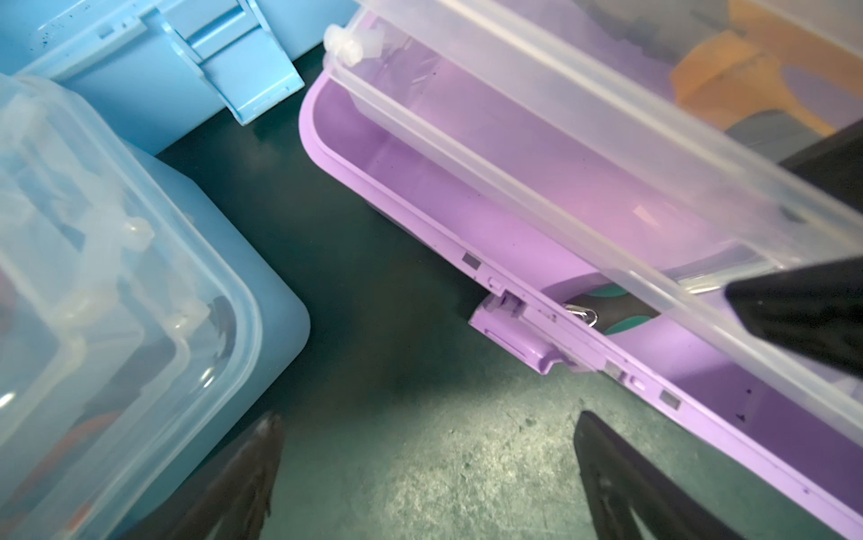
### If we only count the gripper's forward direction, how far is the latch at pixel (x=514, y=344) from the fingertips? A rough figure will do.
0.06 metres.

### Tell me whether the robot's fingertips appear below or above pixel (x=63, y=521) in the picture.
Above.

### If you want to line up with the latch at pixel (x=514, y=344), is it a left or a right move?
Right.

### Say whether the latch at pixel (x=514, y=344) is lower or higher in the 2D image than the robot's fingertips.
Higher.

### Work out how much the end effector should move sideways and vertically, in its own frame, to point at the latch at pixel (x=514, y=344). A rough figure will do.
Right 0.05 metres / down 0.02 metres.

